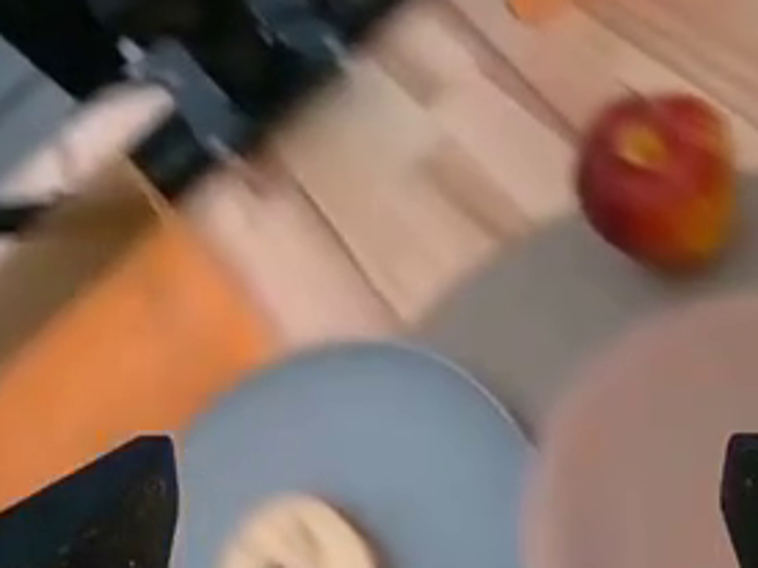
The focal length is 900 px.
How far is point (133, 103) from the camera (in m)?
0.752
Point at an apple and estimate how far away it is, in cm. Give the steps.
Location: (654, 147)
Opposite edges: (656, 97), (656, 266)
Apparent size = 266 - 97 = 169 px
Physical size ≈ 7.6 cm
Depth = focal length × physical size / apparent size = 900 × 7.6 / 169 = 40.5 cm
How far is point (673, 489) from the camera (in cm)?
38.0
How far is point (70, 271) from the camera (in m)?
0.646
